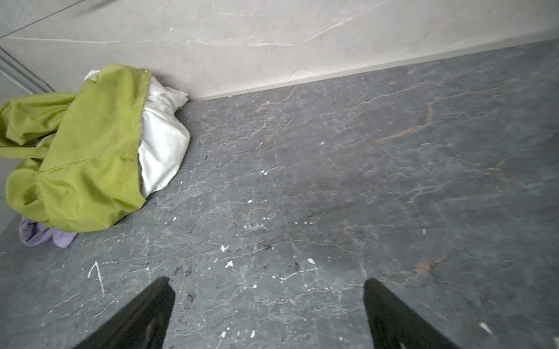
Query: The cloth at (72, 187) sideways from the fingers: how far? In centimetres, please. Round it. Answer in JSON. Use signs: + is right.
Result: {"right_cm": -31}
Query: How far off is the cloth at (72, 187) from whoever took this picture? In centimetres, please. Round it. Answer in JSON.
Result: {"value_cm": 31}
